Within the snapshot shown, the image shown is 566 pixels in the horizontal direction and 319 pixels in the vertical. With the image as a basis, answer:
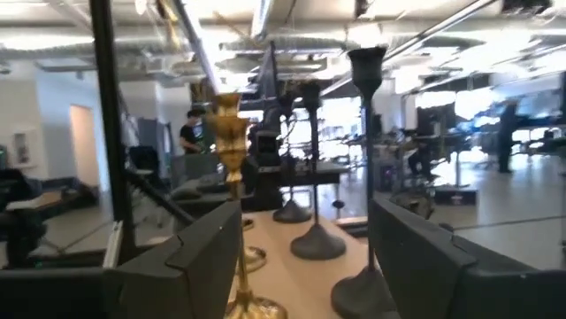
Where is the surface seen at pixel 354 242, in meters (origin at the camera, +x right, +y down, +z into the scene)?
(0.096, 0.105, 0.373)

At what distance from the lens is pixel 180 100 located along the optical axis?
15.965ft

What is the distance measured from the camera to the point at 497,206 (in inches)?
145.40

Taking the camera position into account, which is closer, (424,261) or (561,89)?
(424,261)

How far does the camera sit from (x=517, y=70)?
15.409 feet

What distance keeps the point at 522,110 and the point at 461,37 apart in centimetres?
162.0

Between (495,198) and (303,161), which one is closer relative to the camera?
(303,161)

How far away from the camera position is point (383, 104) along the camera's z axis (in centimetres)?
523.5

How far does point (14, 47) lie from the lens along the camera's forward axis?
3911 millimetres

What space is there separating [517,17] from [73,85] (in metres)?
7.423

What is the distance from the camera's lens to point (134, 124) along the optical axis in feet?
15.708

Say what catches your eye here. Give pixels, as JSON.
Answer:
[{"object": "black holder", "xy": [369, 159]}, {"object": "gold holder", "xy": [228, 177]}]

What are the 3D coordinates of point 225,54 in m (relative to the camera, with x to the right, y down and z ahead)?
(-0.851, -1.650, 4.409)

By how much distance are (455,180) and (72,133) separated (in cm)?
649.8

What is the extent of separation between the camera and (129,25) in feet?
12.651

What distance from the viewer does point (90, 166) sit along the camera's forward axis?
5.169 meters

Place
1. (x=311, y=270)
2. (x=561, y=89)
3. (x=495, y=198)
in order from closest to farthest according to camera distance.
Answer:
(x=311, y=270) → (x=495, y=198) → (x=561, y=89)

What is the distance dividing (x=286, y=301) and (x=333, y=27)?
15.819 ft
